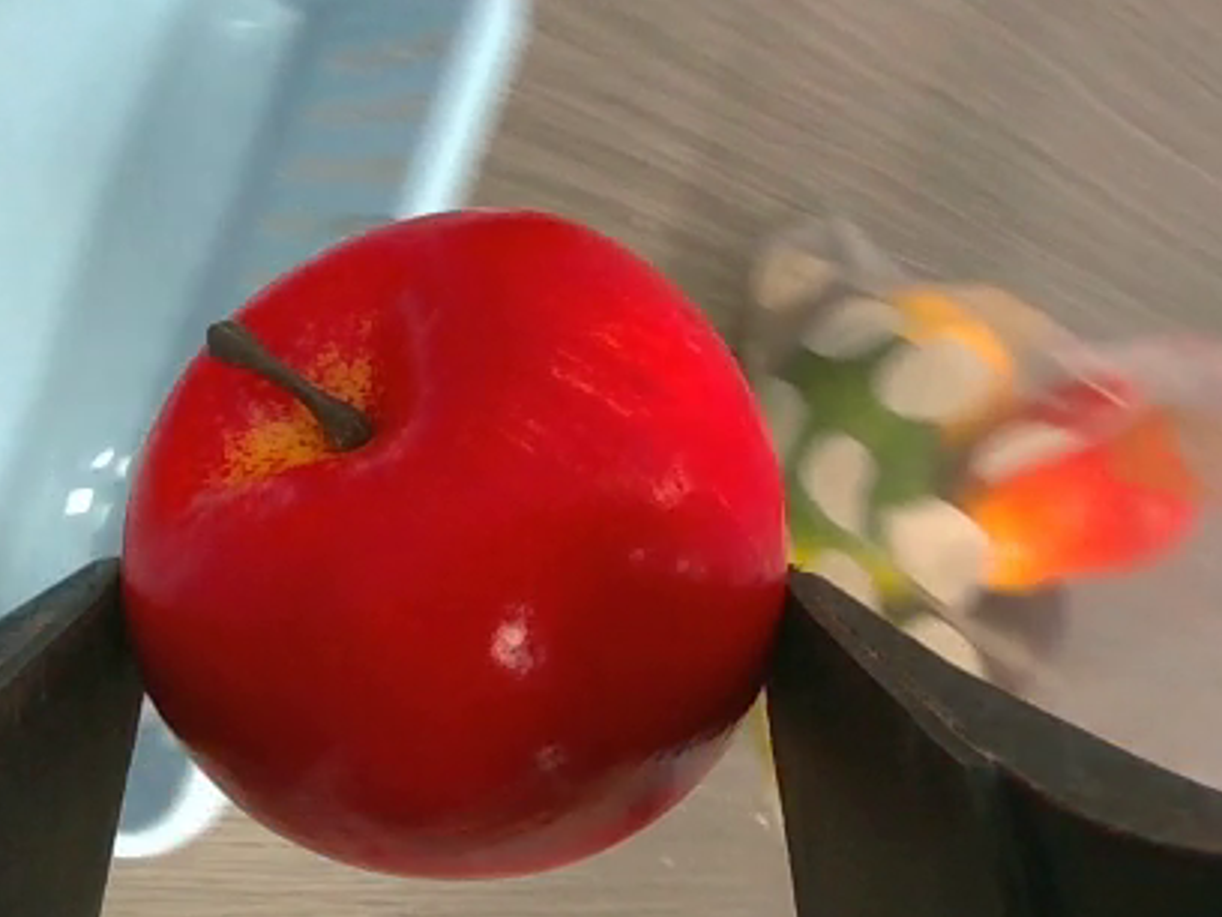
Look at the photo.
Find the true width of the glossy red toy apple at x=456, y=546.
7.1 centimetres.
